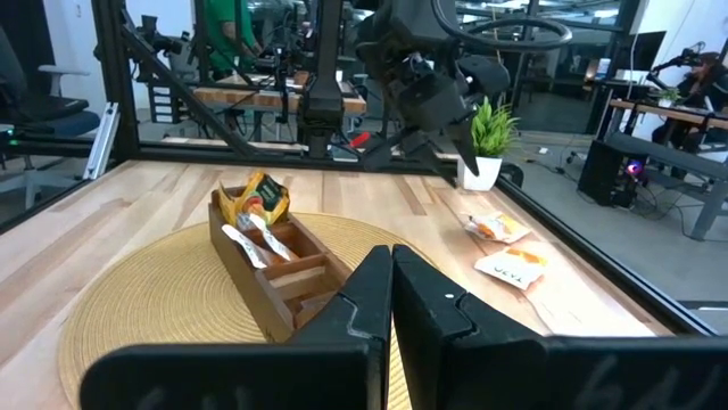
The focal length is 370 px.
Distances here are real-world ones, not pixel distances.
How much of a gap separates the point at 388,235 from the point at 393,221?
4.6 cm

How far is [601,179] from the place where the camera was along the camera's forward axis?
10.526ft

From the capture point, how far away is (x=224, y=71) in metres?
2.27

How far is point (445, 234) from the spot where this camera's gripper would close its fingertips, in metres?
0.43

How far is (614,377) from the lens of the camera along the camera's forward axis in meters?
0.04

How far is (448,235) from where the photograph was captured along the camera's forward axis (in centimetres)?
52.3

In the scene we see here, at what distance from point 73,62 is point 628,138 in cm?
486.2

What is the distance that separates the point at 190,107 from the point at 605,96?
13.291 ft

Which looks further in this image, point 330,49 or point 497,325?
point 330,49

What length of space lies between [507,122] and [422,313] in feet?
2.16

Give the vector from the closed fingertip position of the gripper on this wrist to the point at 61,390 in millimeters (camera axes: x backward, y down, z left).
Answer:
(-136, 105, 212)

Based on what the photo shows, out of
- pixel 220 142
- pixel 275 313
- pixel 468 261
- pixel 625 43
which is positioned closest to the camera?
pixel 275 313

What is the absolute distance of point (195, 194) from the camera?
0.59 meters

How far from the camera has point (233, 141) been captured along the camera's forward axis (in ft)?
2.47

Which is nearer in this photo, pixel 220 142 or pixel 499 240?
pixel 499 240

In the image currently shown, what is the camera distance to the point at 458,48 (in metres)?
0.35

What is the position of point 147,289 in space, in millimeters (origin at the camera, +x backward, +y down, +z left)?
(-352, 81, 207)

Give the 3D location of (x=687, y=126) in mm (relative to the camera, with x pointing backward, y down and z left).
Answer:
(-3112, -660, -2759)

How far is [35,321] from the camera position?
0.30 m

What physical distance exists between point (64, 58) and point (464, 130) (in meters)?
3.83

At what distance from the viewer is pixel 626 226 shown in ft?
9.43

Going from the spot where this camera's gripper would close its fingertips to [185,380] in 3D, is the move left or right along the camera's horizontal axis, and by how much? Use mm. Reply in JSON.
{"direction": "left", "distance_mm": 27}

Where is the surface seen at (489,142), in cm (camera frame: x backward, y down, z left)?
(-65.7, -11.0, -22.5)

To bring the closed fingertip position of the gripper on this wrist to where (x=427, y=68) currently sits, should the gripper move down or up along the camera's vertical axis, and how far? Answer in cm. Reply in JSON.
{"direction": "up", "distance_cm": 15.6}

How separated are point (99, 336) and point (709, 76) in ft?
13.47

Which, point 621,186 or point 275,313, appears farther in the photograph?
point 621,186

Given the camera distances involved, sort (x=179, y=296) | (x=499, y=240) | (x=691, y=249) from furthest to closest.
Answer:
(x=691, y=249)
(x=499, y=240)
(x=179, y=296)
